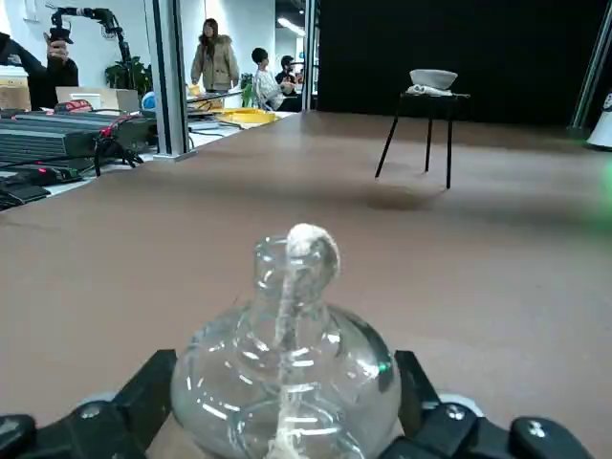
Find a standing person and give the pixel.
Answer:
[216, 63]

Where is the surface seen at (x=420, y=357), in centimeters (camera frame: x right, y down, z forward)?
(6.2, 6.8, 20.5)

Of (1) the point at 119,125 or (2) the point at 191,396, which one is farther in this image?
(1) the point at 119,125

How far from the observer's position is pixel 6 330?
0.211 metres

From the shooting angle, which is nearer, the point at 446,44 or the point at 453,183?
the point at 453,183

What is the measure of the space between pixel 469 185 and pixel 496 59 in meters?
1.230

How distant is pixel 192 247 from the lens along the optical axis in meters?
0.322

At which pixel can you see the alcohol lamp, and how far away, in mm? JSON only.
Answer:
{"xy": [287, 391], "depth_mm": 105}

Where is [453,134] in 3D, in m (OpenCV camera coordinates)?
(0.454, -0.313, 1.149)

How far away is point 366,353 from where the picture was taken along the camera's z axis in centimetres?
11.9

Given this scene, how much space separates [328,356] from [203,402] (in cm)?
3.9

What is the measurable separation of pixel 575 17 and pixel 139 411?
6.161ft

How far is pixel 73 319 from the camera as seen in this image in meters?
0.222

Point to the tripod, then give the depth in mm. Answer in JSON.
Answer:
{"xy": [449, 154], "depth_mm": 530}

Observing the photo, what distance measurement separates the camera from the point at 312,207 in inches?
17.15

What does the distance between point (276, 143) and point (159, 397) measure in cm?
77.2

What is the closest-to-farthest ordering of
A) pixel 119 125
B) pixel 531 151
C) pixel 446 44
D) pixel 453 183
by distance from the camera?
pixel 453 183 < pixel 119 125 < pixel 531 151 < pixel 446 44

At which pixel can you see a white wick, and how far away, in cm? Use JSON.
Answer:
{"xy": [311, 238], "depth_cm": 11.7}

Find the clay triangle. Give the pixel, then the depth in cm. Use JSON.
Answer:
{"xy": [429, 91], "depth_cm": 50.8}

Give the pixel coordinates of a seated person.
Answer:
(271, 87)

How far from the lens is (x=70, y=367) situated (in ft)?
0.611

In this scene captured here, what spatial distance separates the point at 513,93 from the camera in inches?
59.96

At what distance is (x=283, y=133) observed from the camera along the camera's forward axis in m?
1.003
